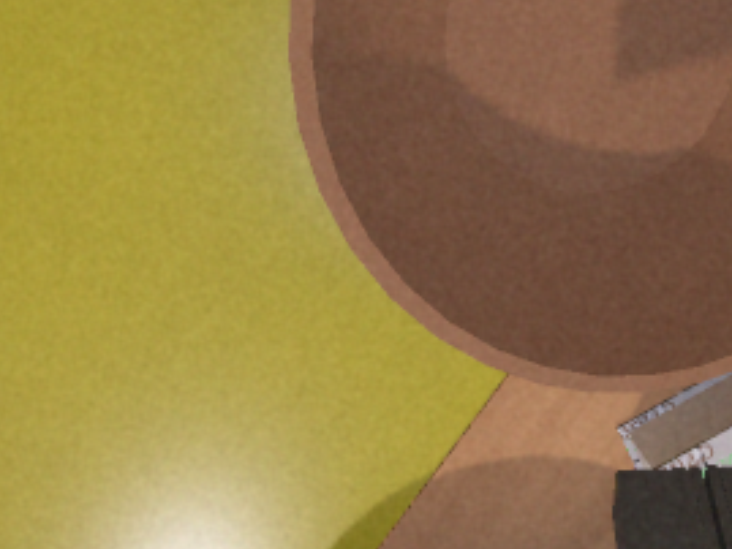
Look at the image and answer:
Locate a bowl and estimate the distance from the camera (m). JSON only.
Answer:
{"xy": [635, 39], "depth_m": 0.148}

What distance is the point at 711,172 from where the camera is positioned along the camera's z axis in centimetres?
15.3

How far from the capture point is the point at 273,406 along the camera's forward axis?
0.566 feet

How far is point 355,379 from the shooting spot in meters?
0.172

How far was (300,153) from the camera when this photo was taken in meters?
0.157

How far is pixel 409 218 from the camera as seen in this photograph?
0.448 ft

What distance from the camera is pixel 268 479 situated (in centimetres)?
17.8

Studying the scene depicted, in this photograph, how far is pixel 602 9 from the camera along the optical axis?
0.479 feet

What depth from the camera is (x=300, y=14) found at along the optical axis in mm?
113
